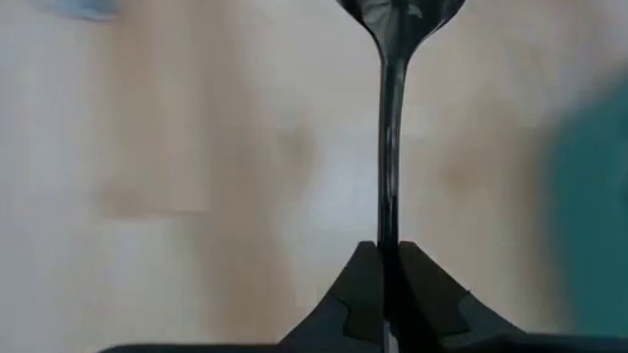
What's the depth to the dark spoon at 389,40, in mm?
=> 100 mm
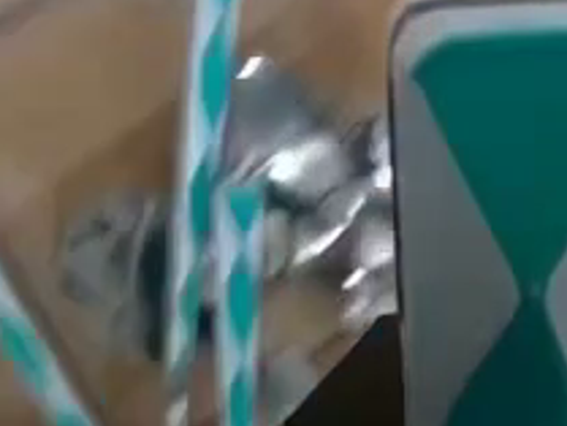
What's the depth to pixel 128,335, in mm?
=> 236 mm
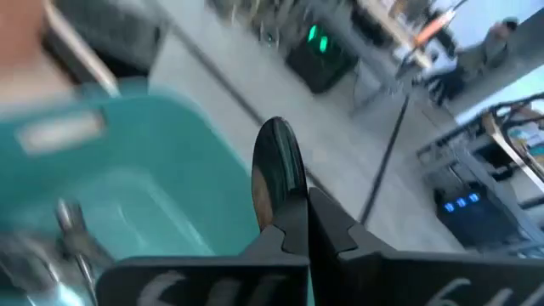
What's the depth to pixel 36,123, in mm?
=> 182 mm
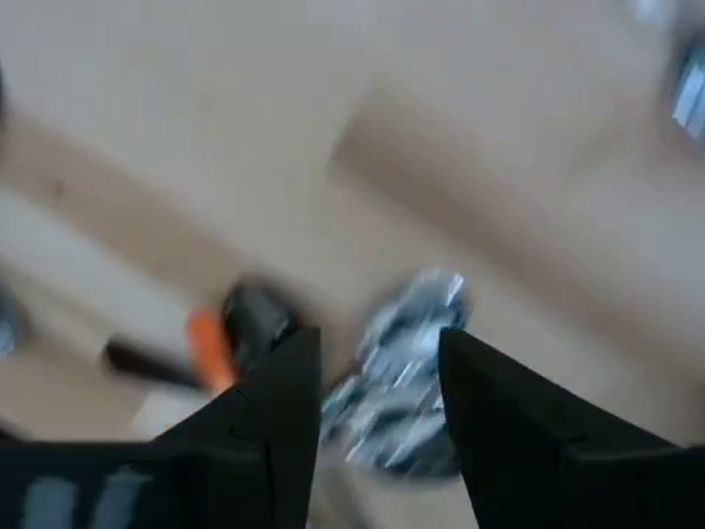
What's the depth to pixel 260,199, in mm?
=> 193 mm
